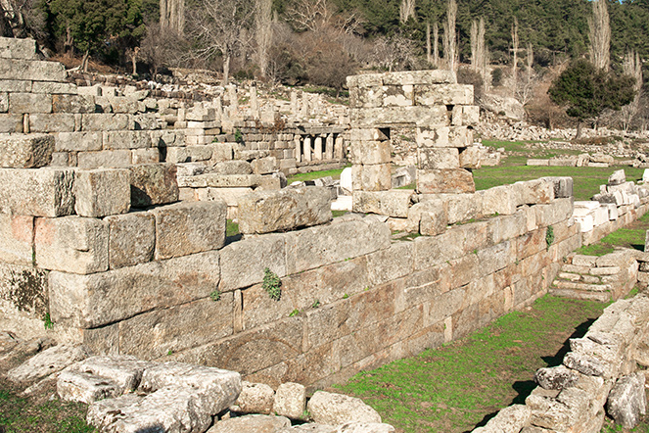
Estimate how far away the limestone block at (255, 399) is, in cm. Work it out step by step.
Opposite edges: (230, 408), (272, 408)
Actual span ≈ 30.1 cm
Span in the image = 272 − 230 = 42 px
Focal length ≈ 640 px
Distance = focal length × actual span ÷ span in the image = 640 × 30.1 ÷ 42 = 458.7 cm
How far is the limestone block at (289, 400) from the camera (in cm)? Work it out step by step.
Opposite edges: (289, 382), (289, 418)
Actual span ≈ 28.9 cm
Span in the image = 418 − 382 = 36 px
Distance = focal length × actual span ÷ span in the image = 640 × 28.9 ÷ 36 = 513.8 cm
